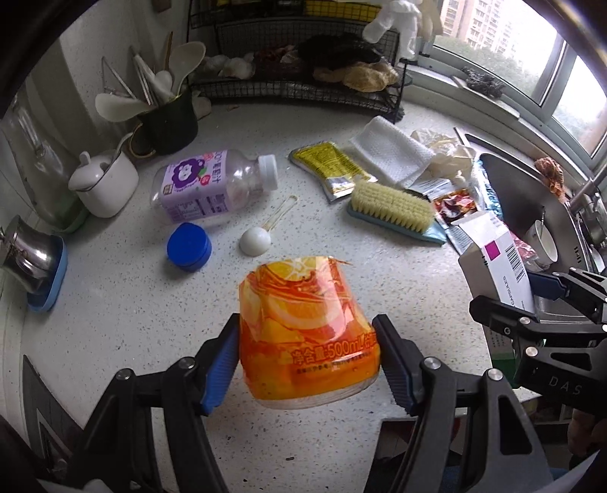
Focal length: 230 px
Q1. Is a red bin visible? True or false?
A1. false

Q2. Any idea how far the surface at column 334, row 217 is from the surface at column 373, row 443?
A2. 223 millimeters

Q3. What's the depth of the orange juice pouch at column 309, row 334 in this frame?
A3. 82 millimeters

Q4. What's the camera depth reading for the white spoon at column 256, row 239?
A4. 217 millimeters

Q5. Where in the image can you see the yellow sachet?
A5. column 332, row 169

Q6. How far does the surface at column 438, row 425 sit from the surface at column 303, row 101?
A6. 460 millimeters

Q7. Quick one: the surface at column 374, row 418 nearer the lens than the scrub brush? True or false?
A7. true

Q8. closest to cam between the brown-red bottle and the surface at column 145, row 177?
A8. This image doesn't seem to have a brown-red bottle in it.

